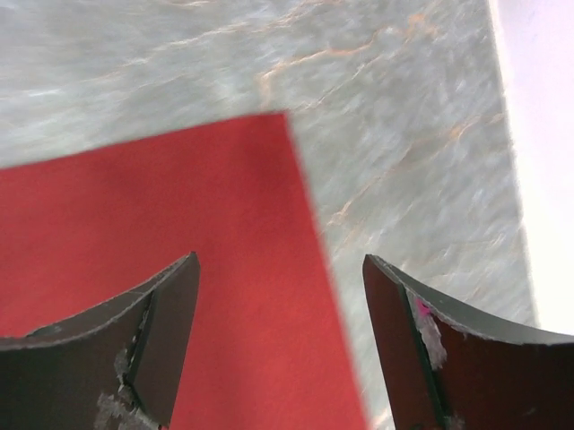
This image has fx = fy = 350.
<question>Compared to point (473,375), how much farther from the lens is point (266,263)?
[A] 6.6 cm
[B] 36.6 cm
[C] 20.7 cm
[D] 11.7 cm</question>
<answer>C</answer>
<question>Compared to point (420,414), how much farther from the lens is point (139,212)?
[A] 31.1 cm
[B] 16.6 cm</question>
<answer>B</answer>
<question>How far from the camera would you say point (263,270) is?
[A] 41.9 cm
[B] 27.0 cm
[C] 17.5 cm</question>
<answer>B</answer>
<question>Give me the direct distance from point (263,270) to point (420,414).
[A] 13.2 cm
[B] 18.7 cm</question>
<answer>B</answer>
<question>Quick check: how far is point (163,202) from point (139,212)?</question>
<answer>1.9 cm</answer>
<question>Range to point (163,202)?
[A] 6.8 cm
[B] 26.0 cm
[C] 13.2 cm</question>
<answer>B</answer>
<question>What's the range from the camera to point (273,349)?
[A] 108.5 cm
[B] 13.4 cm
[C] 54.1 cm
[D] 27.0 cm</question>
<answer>D</answer>
